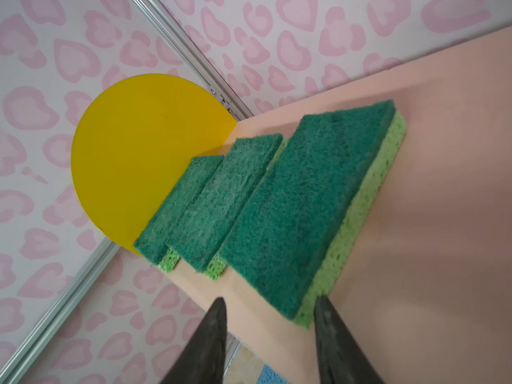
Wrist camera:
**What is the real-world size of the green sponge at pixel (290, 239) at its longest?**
My estimate is 11.3cm.

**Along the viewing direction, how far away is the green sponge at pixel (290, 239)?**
Around 11.9cm.

